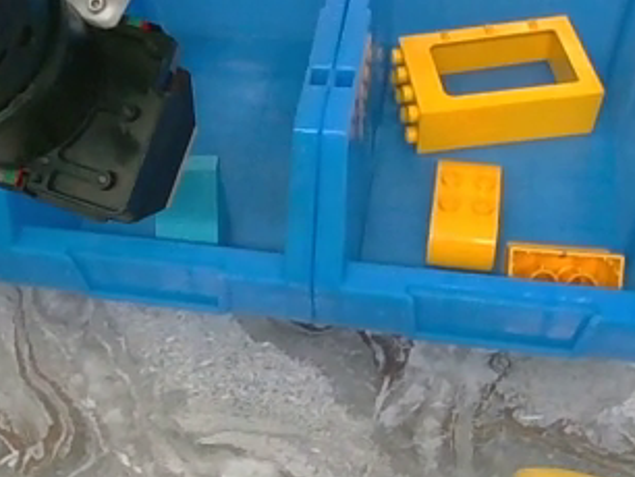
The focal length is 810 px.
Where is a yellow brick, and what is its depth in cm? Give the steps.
Pixel: (463, 212)
Edges: (432, 211), (498, 219)
Apparent size = sqrt((498 - 432)**2 + (219 - 211)**2) = 66 px
Physical size ~ 3.1 cm
Distance = focal length * physical size / apparent size = 810 * 3.1 / 66 = 38.0 cm
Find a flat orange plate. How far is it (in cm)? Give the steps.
Pixel: (567, 264)
Edges: (508, 259), (623, 270)
Apparent size = sqrt((623 - 508)**2 + (270 - 259)**2) = 116 px
Physical size ~ 4.8 cm
Distance = focal length * physical size / apparent size = 810 * 4.8 / 116 = 33.5 cm
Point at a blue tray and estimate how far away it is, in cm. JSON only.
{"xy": [511, 301], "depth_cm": 32.6}
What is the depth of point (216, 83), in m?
0.51
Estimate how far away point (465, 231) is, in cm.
38.7
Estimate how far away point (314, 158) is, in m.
0.32
